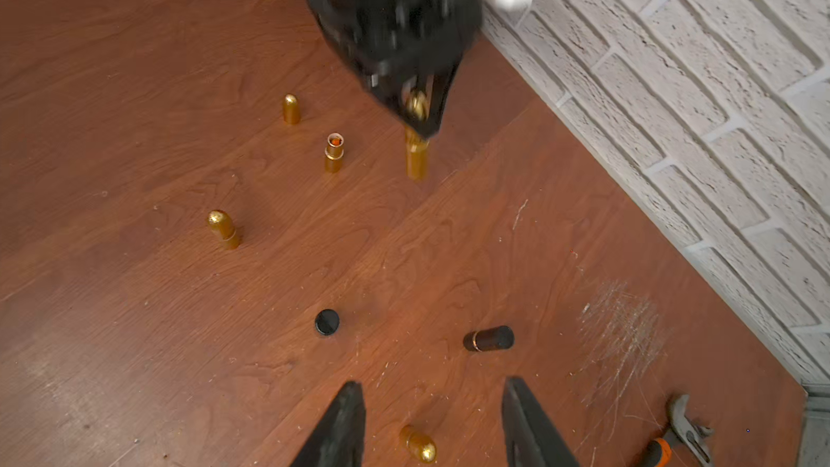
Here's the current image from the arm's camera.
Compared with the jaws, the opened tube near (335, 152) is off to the left.
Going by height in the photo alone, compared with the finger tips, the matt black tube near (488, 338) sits higher.
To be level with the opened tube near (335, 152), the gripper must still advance 306 mm.
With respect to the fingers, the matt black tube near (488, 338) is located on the right.
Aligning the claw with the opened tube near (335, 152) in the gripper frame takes 119 mm left and 41 mm down.
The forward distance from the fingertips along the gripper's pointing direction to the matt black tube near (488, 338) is 197 mm.
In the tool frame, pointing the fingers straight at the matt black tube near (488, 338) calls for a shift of 45 mm right and 184 mm down.
